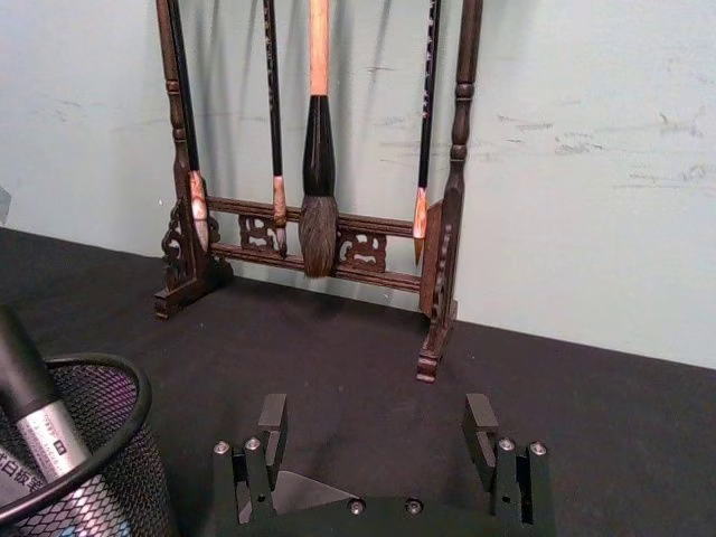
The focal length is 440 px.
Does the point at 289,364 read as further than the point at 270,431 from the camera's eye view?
Yes

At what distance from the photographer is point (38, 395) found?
17.4 centimetres

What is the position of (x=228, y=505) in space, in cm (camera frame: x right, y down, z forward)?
(-3.5, 6.6, 12.1)

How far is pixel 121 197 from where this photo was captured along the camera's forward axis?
54.4 centimetres

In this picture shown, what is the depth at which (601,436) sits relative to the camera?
10.81 inches

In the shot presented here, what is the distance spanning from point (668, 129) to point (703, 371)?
186 millimetres

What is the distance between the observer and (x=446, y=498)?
0.23 metres

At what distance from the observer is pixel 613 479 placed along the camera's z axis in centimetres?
24.5

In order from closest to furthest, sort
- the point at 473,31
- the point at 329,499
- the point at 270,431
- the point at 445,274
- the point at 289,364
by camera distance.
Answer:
the point at 270,431
the point at 329,499
the point at 473,31
the point at 445,274
the point at 289,364

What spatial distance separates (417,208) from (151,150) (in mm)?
341

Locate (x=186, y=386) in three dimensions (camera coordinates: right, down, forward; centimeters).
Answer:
(-12.4, 8.7, 32.2)

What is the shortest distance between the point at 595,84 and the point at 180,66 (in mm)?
316

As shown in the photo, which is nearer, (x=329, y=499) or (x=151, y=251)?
(x=329, y=499)

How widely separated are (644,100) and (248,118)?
1.090 feet

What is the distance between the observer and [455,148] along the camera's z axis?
30.5 cm

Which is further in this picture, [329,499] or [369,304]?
[369,304]

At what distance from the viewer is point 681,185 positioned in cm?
30.7

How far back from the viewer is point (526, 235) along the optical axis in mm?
362

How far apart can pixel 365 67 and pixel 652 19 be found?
0.664 feet

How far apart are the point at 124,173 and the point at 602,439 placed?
54.9 cm

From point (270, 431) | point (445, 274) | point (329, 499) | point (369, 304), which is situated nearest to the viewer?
point (270, 431)

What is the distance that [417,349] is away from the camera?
0.37m

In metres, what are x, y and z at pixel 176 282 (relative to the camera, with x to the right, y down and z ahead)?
(-0.172, 0.013, 0.422)
